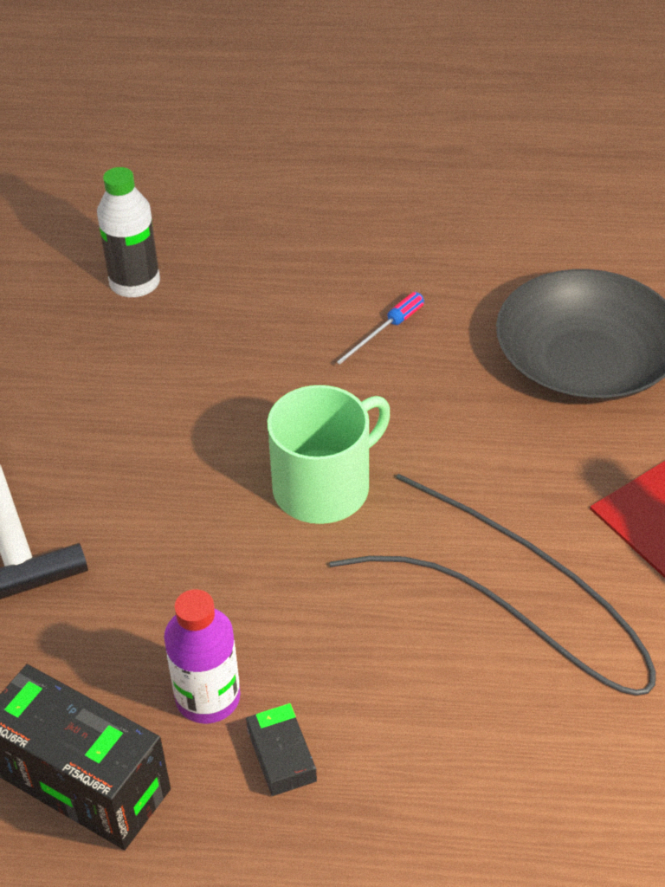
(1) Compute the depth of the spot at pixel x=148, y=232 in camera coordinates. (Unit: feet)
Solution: Its depth is about 5.0 ft.
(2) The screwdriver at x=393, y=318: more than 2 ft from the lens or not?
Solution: Yep
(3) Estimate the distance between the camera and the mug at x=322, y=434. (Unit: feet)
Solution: That's 4.5 ft.
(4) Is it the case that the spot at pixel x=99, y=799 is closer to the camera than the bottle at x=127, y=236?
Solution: Yep
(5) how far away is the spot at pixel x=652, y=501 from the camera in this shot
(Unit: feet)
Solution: It's 4.4 ft away.
